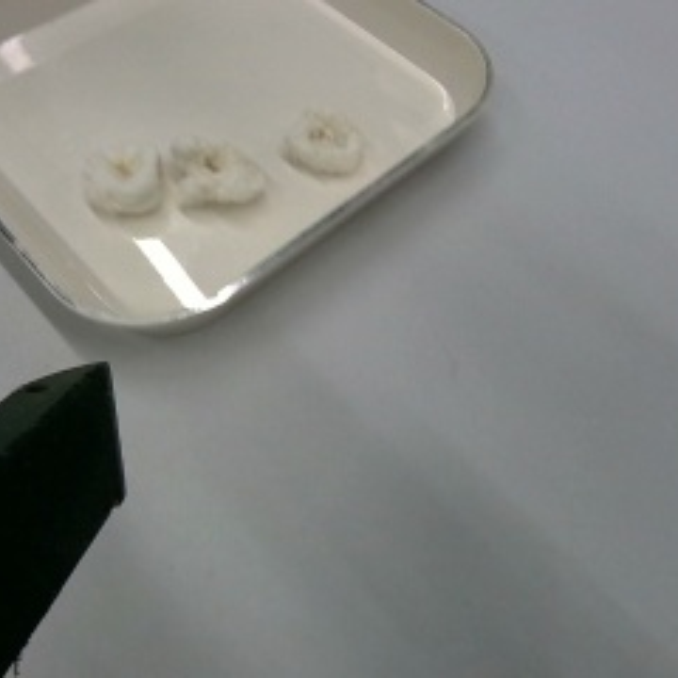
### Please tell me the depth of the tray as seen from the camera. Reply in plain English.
The tray has a depth from the camera of 203 millimetres.

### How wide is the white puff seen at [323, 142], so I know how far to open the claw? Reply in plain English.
The white puff seen at [323, 142] is roughly 23 millimetres across.

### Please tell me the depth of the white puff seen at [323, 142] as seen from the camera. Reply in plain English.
The range from the camera to the white puff seen at [323, 142] is 185 millimetres.

